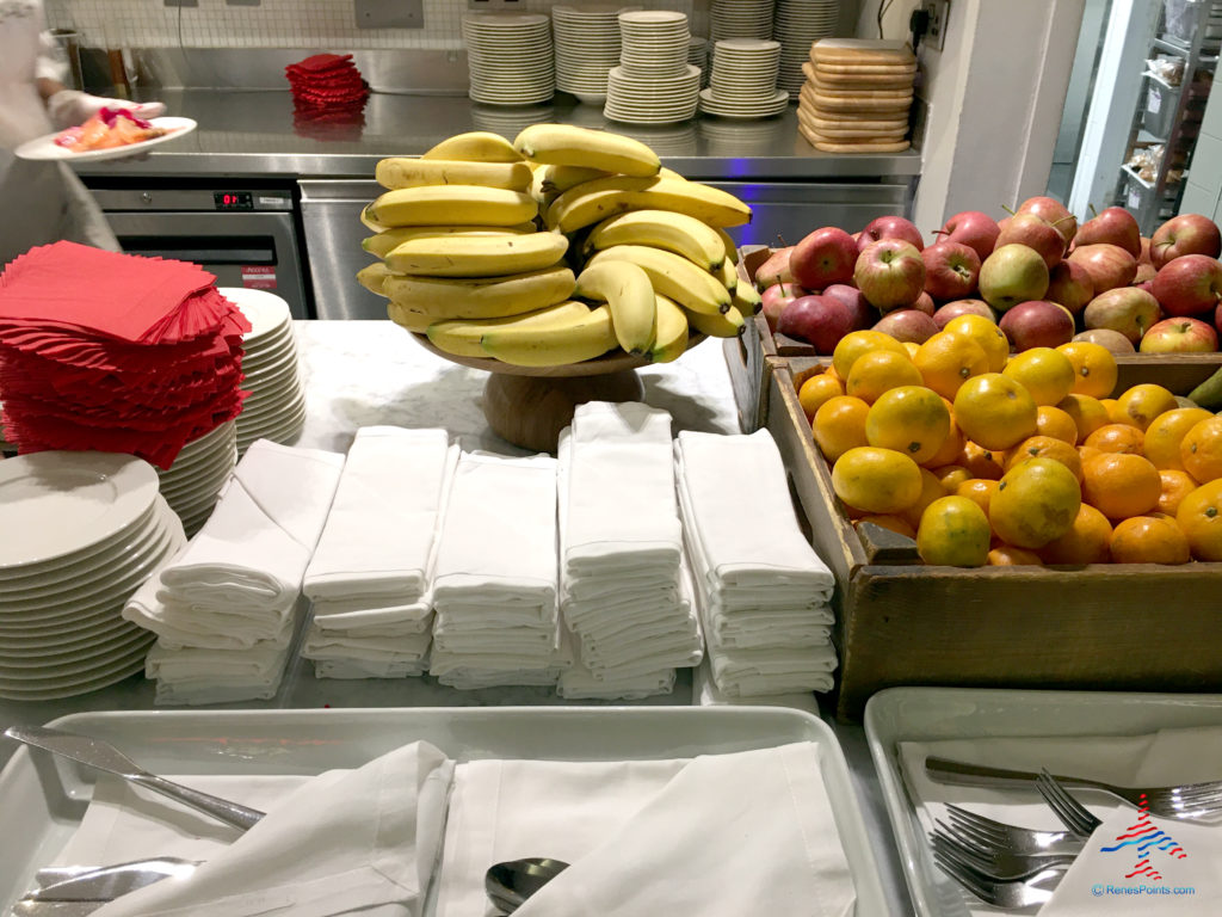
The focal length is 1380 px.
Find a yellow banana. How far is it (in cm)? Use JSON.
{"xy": [645, 197], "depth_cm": 140.1}
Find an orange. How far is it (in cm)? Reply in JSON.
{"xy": [1034, 503], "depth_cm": 100.8}
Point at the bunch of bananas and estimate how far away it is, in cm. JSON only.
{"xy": [555, 250], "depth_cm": 129.2}
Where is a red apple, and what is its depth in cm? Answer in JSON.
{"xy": [1037, 324], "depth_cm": 129.6}
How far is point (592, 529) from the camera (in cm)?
104.7
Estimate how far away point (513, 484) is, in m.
1.132
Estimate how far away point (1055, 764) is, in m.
1.006
